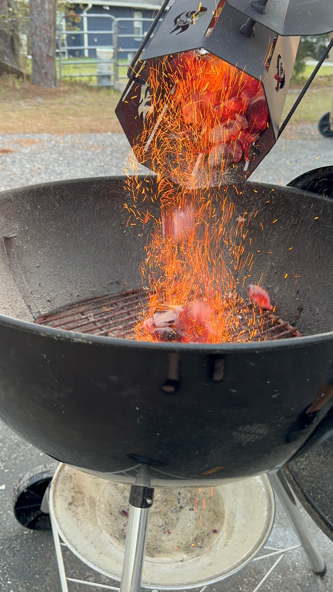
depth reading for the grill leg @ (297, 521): 1.5 metres.
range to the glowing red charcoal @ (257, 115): 1.4 metres.
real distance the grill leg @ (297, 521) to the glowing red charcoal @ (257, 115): 0.7 metres.
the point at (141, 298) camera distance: 1.7 metres.
